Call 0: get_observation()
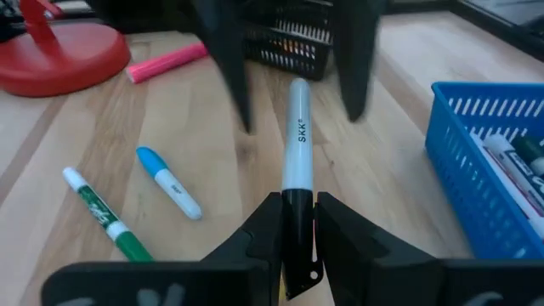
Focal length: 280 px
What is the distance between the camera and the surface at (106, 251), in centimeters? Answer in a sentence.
The distance from the camera to the surface at (106, 251) is 17.8 cm.
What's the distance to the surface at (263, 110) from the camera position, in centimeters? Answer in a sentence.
The estimated depth of the surface at (263, 110) from the camera is 28.4 cm.
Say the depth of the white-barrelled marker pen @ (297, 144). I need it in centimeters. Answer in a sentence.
The scene depth at the white-barrelled marker pen @ (297, 144) is 10.9 cm.
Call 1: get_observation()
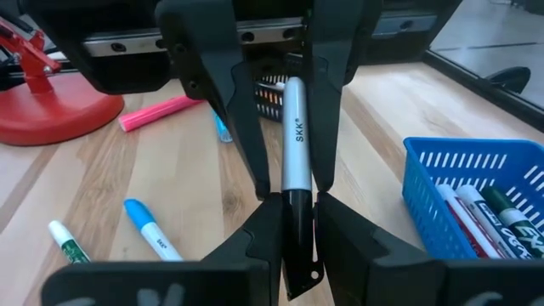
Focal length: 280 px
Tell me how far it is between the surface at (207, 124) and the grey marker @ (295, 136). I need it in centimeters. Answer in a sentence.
The surface at (207, 124) and the grey marker @ (295, 136) sit about 25.9 cm from each other.
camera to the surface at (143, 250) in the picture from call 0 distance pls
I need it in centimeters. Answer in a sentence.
From where the picture was taken, the surface at (143, 250) in the picture from call 0 is about 17.0 cm away.
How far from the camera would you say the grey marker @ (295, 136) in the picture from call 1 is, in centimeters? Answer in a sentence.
Looking through the camera, the grey marker @ (295, 136) in the picture from call 1 is about 10.9 cm away.
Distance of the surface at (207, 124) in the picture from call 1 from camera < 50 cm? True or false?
True.
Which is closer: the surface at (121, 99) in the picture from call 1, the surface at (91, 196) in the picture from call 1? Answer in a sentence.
Comparing how far the surface at (121, 99) in the picture from call 1 and the surface at (91, 196) in the picture from call 1 are from the camera, the nearer is the surface at (91, 196) in the picture from call 1.
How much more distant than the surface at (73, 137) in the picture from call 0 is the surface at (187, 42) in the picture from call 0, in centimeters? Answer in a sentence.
Relative to the camera, the surface at (187, 42) in the picture from call 0 is deeper than the surface at (73, 137) in the picture from call 0 by 14.2 cm.
